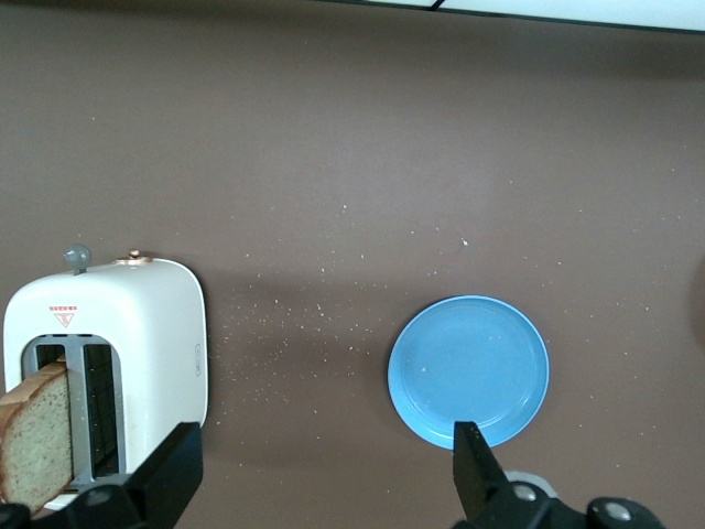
how much do we shift the wrist sideways to center the fingers on the blue plate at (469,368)
Roughly is fine. Reply in plain English.
Probably 15 centimeters to the right.
Estimate the distance from the fingertips to the white toaster. Roughly is fine. Reply in plain English.
Looks like 29 centimeters.
What distance is the blue plate from the camera at? Roughly is fine. Reply in plain English.
I'd estimate 54 centimeters.
